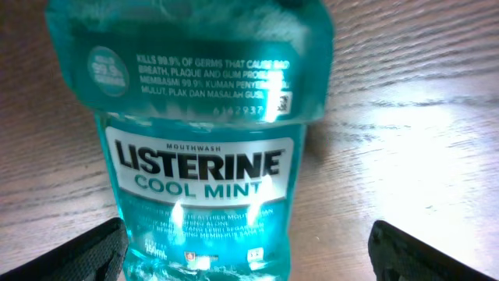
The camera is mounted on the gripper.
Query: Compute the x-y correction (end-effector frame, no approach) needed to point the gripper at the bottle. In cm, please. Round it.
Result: Jog 1 centimetre to the left and 6 centimetres up.
